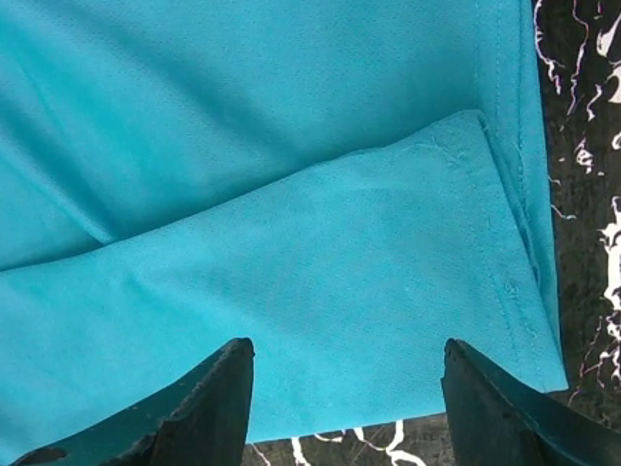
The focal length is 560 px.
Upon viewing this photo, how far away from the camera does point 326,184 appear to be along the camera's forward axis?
0.779ft

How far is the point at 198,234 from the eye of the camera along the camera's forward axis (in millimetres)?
249

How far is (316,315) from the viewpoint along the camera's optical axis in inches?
9.75

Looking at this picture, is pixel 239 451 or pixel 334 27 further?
pixel 334 27

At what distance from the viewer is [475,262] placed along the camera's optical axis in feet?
0.759

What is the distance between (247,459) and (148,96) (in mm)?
180

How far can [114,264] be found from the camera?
0.839 ft

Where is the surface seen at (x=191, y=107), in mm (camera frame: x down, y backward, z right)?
(-51, -240, -49)

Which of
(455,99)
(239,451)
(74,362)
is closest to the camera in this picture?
(239,451)

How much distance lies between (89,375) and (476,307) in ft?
0.611

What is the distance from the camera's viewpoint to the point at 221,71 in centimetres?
23.6

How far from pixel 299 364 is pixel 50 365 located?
12.3 centimetres

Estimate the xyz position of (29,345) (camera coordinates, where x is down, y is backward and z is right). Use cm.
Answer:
(5.4, -27.3, -13.5)

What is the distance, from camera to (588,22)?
0.214 m

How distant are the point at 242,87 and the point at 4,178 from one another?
11.3 cm

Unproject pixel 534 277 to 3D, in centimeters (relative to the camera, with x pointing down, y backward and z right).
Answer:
(1.8, -22.4, 9.3)

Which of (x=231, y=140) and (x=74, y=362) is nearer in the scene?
(x=231, y=140)

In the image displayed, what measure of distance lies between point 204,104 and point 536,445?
0.199 metres

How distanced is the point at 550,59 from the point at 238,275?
0.157 metres

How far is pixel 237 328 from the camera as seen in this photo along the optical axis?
0.831ft

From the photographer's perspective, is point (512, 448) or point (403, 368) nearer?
point (512, 448)

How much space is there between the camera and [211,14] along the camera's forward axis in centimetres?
23.2

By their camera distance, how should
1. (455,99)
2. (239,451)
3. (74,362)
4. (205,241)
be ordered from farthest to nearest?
(74,362) → (205,241) → (455,99) → (239,451)
